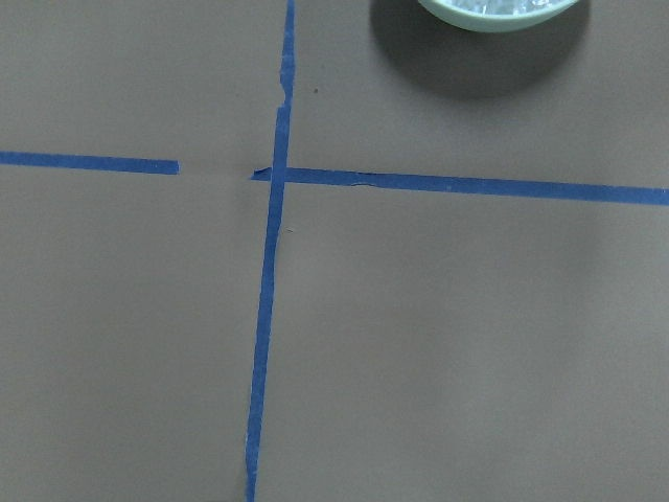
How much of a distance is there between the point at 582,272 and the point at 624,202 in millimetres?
50

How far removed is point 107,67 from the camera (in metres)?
0.348

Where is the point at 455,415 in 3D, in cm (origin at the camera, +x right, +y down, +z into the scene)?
(7.6, 10.6, 30.8)

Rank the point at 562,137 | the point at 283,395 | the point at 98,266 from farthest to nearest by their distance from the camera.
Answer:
1. the point at 98,266
2. the point at 283,395
3. the point at 562,137

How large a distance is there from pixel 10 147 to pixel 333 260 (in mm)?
257

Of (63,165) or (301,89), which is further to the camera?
(63,165)

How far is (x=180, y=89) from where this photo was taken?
1.113 feet

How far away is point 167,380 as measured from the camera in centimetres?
33.7

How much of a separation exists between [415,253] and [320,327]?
80mm

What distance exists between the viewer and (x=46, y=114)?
35.4 centimetres

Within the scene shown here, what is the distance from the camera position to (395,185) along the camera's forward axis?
1.037 feet

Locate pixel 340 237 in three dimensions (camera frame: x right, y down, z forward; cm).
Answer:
(0.3, -0.8, 32.1)

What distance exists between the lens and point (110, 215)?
345mm

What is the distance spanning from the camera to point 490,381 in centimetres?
30.6

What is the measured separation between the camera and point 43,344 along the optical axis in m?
0.351

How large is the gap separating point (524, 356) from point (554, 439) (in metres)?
0.054

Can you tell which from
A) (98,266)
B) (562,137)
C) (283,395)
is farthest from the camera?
(98,266)

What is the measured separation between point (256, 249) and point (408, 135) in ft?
0.414

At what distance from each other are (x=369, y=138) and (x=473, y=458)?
0.216m

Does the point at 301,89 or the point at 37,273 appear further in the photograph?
the point at 37,273

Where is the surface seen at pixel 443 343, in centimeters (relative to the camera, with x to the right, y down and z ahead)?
(6.9, 6.0, 31.0)

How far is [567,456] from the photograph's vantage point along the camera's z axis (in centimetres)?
29.8

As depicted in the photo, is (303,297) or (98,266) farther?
(98,266)
